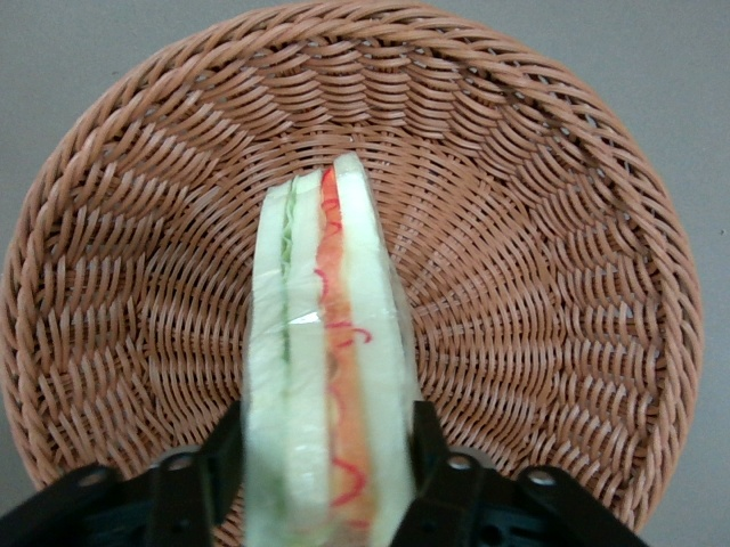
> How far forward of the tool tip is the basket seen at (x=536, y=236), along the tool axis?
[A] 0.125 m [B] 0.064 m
B
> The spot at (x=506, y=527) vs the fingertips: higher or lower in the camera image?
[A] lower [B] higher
A
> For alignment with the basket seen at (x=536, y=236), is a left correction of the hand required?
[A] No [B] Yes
A
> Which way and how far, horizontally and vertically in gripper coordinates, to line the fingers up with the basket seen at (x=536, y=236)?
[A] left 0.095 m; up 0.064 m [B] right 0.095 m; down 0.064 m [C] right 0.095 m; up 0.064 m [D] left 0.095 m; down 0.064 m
C
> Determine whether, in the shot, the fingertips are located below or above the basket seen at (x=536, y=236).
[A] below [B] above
A
